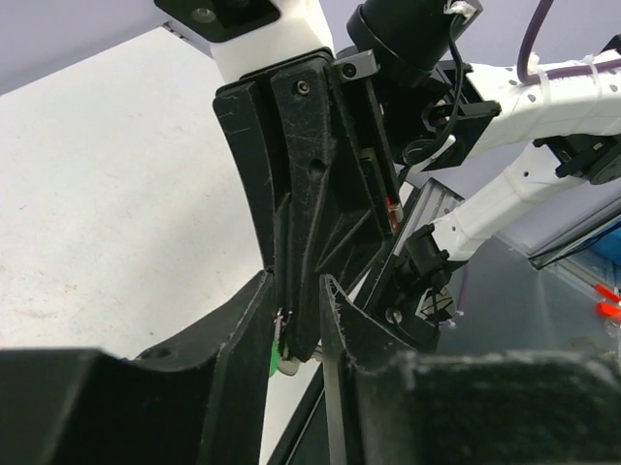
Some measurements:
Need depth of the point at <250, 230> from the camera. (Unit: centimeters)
Roughly 65.5 centimeters.
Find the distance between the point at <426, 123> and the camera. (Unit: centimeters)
25.6 centimeters from the camera.
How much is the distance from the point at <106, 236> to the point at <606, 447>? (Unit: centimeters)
Just about 63.0 centimeters.
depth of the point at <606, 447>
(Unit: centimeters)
The point at <606, 447> sits about 2.9 centimeters away.
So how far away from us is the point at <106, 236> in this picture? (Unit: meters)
Estimated at 0.568 meters.
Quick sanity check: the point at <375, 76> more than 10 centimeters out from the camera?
yes
